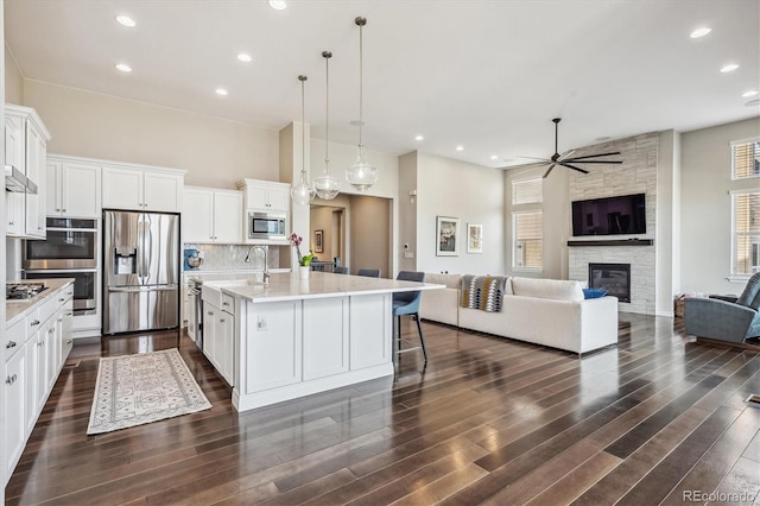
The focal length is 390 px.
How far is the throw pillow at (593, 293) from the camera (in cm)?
490.2
